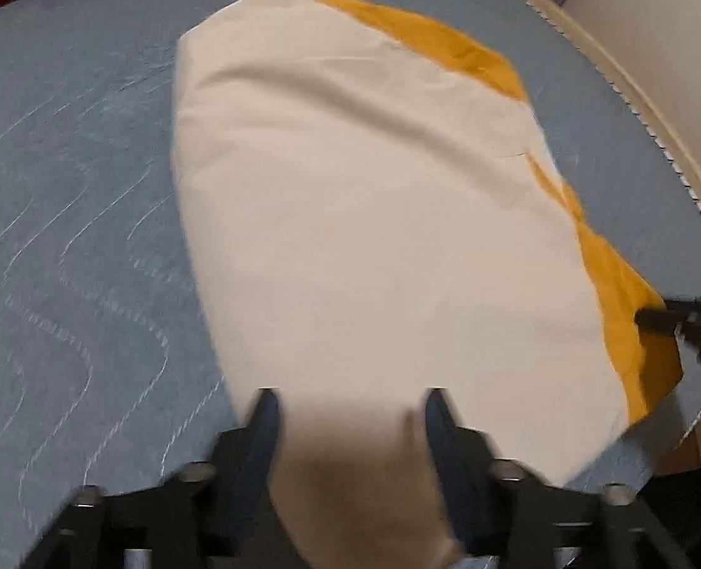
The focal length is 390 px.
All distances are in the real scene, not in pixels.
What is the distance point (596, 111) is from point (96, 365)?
78.9 centimetres

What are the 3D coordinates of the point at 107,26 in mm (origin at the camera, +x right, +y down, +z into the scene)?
(-277, -298, 302)

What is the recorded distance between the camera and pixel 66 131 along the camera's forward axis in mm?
234

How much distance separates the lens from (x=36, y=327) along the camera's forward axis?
0.175m

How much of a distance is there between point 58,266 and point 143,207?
69 mm

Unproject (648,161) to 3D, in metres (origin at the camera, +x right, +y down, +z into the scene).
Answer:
(0.568, -0.241, 0.551)

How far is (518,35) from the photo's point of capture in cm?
61.1

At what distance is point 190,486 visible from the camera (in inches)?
2.85

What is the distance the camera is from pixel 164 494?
7.0 cm

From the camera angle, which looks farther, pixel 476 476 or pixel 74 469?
pixel 74 469

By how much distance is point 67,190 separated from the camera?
215 mm

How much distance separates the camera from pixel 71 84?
0.254 m

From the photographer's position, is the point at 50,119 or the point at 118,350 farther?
the point at 50,119

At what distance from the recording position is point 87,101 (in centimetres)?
25.2

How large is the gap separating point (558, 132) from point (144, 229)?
50.8cm

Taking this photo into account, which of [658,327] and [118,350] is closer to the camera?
[118,350]

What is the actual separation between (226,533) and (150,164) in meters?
0.256

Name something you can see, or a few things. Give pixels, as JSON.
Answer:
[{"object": "grey quilted mat", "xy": [17, 220]}, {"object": "garment", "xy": [354, 220]}]
